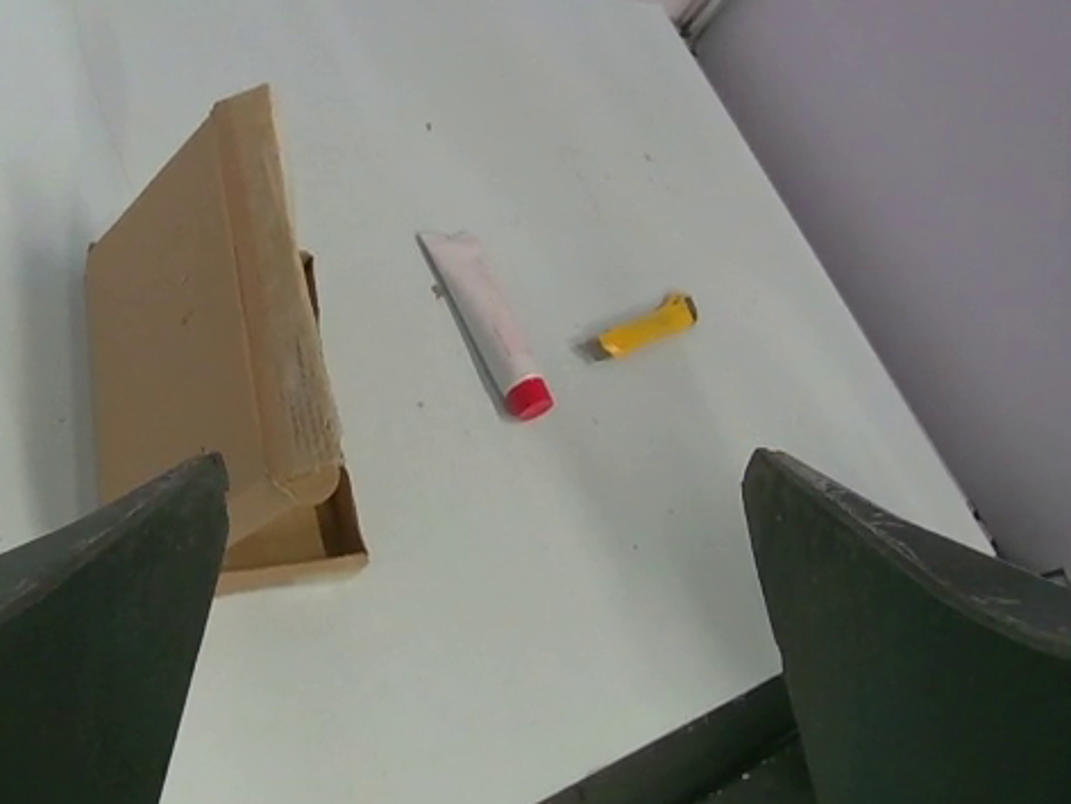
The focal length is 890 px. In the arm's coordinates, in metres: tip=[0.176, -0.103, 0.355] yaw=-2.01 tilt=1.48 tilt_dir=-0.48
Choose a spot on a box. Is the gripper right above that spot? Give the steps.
Box: at (205, 344)
Going straight down, the gripper lands at: (149, 765)
Gap right in the picture ~ -0.026 m, after correcting for the viewing angle (in raw pixels, the point is right of the landing spot)
Gap up in the picture ~ 0.156 m
Picture right, in the arm's axes = (cos(yaw), sin(yaw)) = (cos(-2.01), sin(-2.01)) = (-0.425, -0.905)
Picture up, in the arm's axes = (-sin(yaw), cos(yaw)) = (0.905, -0.425)
Move = gap right * picture right + gap up * picture up = -0.026 * (-0.425, -0.905) + 0.156 * (0.905, -0.425) = (0.152, -0.043) m
New position = tip + move = (0.176, -0.103) + (0.152, -0.043) = (0.328, -0.146) m
Length of the move = sqrt(0.152**2 + (-0.043)**2) = 0.158 m
Lined up (within 0.02 m)? 0.158 >= 0.02, so no
